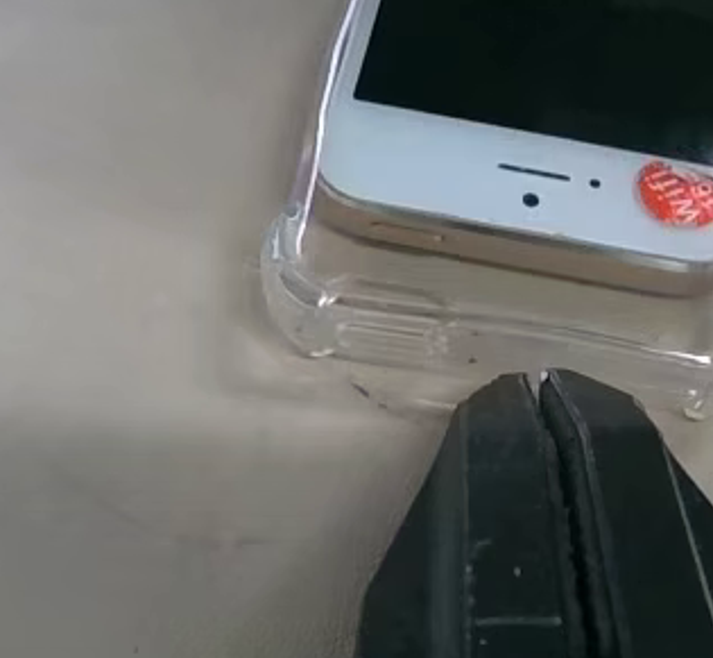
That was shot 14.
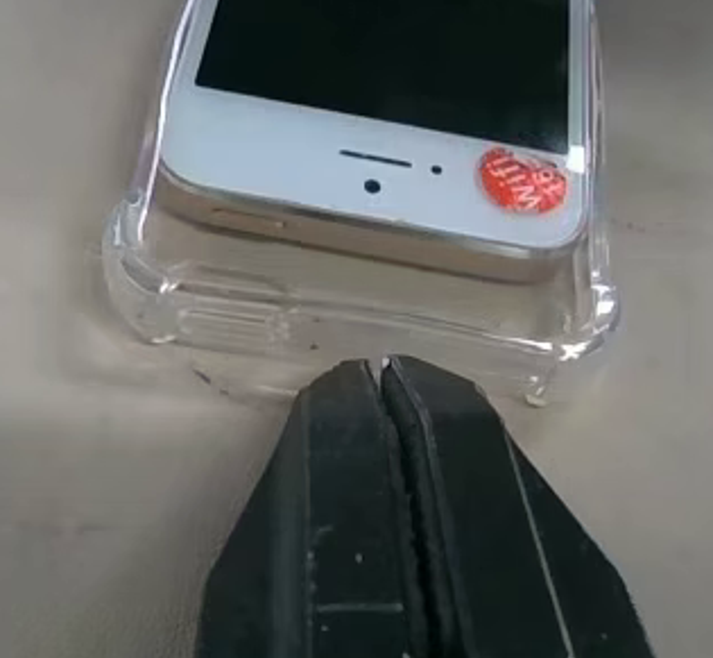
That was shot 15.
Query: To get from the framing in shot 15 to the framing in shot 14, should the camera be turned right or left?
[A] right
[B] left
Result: B
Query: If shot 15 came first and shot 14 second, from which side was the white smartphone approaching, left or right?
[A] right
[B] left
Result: B
